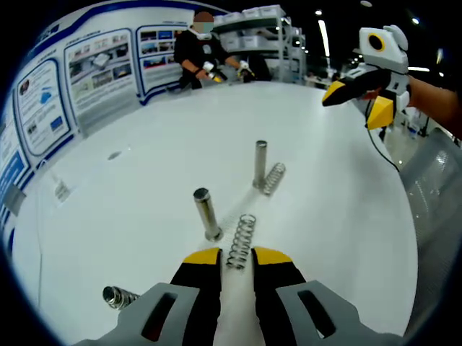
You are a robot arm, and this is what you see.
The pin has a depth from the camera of 11cm.
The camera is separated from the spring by 13cm.
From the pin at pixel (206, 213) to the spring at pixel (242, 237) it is 5cm.
